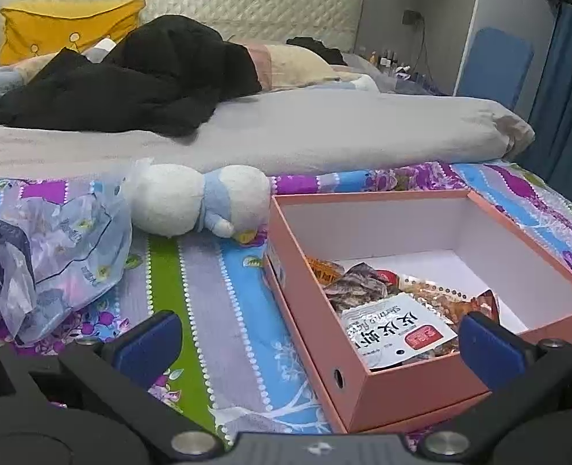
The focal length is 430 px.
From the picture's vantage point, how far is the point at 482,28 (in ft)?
5.928

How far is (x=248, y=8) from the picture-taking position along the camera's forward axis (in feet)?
6.076

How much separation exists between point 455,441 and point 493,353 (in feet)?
0.182

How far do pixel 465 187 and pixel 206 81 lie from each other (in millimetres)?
662

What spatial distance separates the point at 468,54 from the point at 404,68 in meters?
0.415

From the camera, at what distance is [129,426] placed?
2.64 inches

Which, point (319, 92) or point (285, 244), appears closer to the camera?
point (285, 244)

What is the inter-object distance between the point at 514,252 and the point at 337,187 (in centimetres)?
33.7

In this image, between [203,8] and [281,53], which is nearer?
[281,53]

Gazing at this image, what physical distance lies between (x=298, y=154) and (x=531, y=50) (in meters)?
1.475

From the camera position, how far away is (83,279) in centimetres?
51.1

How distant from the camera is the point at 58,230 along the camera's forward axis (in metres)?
0.536

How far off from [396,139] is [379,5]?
153.1cm

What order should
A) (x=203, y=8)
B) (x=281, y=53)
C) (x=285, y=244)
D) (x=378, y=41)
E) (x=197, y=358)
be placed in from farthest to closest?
1. (x=378, y=41)
2. (x=203, y=8)
3. (x=281, y=53)
4. (x=285, y=244)
5. (x=197, y=358)

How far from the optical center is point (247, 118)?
998 millimetres

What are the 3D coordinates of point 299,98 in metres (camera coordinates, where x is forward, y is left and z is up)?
(1.112, -0.032, 0.356)

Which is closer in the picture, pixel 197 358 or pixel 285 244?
pixel 197 358

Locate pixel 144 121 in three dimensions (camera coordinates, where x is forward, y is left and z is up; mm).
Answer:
(855, 300, 229)

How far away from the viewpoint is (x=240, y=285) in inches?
22.89

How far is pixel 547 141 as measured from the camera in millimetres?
2346

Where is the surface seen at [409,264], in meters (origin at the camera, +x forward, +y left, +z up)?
(0.658, -0.191, -0.051)

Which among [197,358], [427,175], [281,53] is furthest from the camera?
[281,53]

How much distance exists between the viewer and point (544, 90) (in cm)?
224.7
